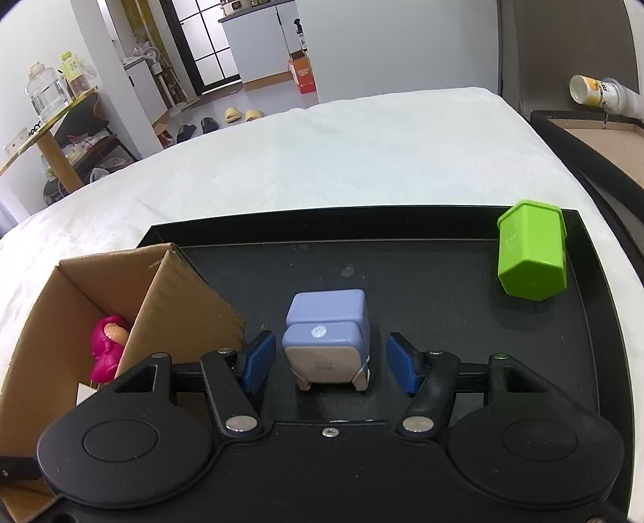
Subtracting the depth of the spot at [116, 146] from that of the spot at [217, 84] gives one thousand two hundred fourteen millimetres.
Of the spot at [191, 126] and the spot at [483, 360], the camera is farther from the spot at [191, 126].
The spot at [343, 294] and the spot at [220, 328] are sixty-nine millimetres apart.
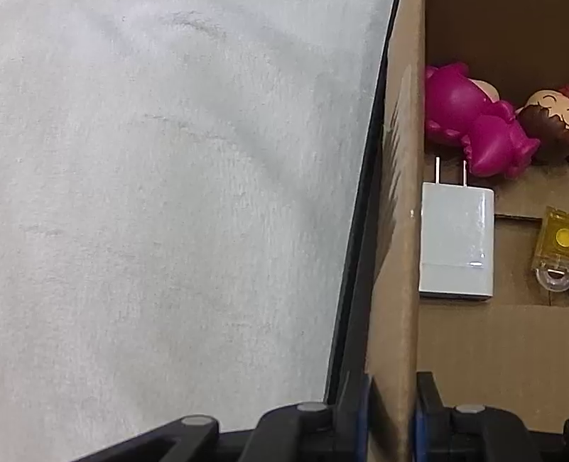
Of the spot at [437, 84] and the spot at [79, 47], the camera is farther from the spot at [79, 47].
The spot at [115, 278] and the spot at [437, 84] are one hundred fifty-eight millimetres apart.
